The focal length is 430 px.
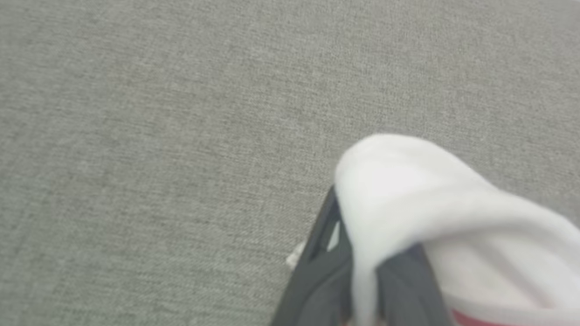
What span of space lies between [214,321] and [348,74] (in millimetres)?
126

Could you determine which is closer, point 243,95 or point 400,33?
point 243,95

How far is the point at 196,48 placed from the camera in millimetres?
210

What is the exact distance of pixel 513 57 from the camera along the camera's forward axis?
0.775 ft

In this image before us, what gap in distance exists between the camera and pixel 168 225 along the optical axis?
0.504 feet

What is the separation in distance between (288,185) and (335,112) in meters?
0.045

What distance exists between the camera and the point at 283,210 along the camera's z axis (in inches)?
6.26

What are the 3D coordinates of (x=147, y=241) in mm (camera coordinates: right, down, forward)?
(-45, 25, 150)

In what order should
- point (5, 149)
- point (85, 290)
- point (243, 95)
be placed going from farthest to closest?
1. point (243, 95)
2. point (5, 149)
3. point (85, 290)

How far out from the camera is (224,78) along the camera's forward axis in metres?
0.198

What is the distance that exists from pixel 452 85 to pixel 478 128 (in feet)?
0.100

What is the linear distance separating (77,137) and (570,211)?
20.0cm

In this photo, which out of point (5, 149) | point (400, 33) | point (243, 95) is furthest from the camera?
point (400, 33)

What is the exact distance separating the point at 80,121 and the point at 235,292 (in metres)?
0.090

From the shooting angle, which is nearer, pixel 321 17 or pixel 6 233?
pixel 6 233

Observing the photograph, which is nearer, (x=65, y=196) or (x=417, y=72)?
(x=65, y=196)

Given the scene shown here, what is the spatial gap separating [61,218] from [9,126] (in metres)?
0.046

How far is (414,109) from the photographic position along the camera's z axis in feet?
0.646

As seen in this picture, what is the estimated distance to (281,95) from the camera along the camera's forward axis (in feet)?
0.639

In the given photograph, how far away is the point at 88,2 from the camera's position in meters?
0.225

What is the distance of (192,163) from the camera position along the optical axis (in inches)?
6.67

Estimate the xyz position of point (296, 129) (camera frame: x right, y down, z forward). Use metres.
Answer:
(0.003, -0.014, 0.183)

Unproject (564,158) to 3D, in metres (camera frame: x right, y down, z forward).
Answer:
(0.132, -0.002, 0.186)
